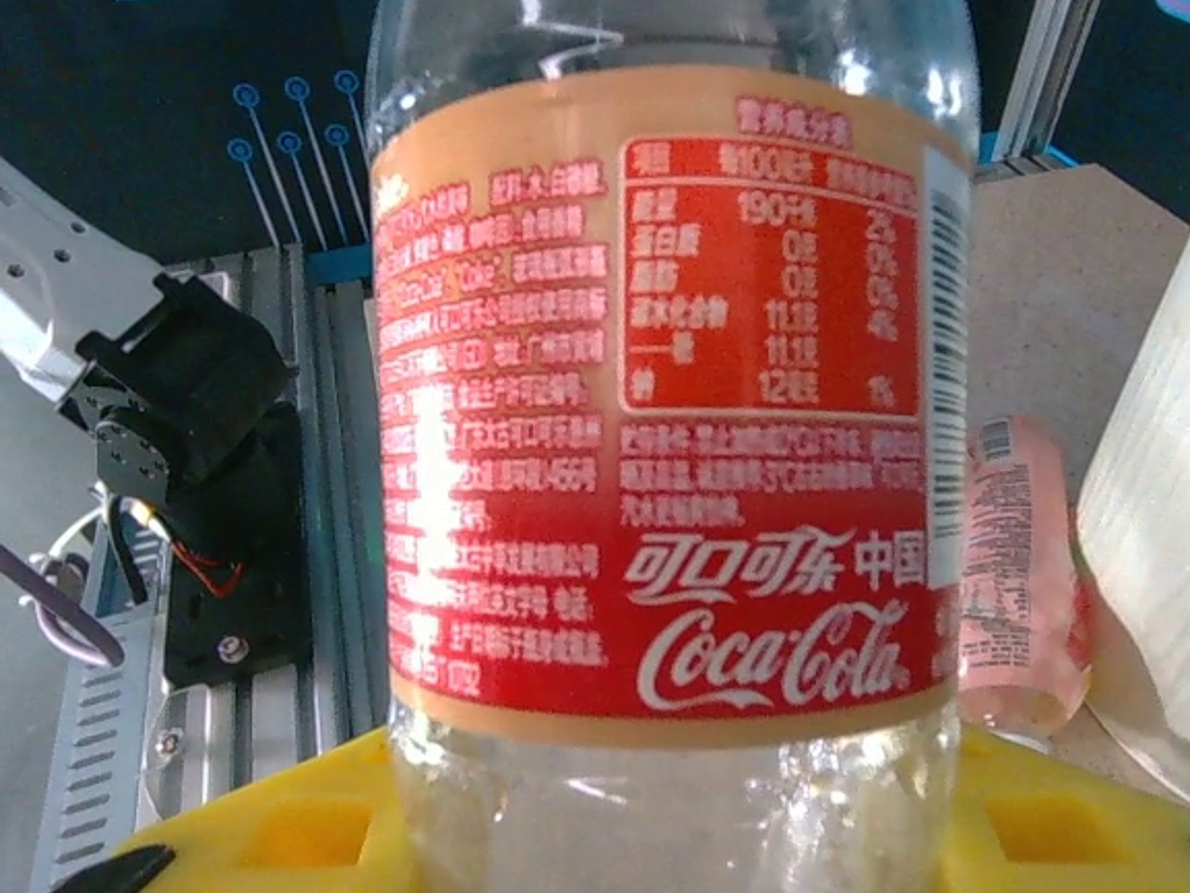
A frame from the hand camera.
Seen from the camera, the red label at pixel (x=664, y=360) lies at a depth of 0.055 m.
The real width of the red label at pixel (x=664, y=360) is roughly 0.049 m.
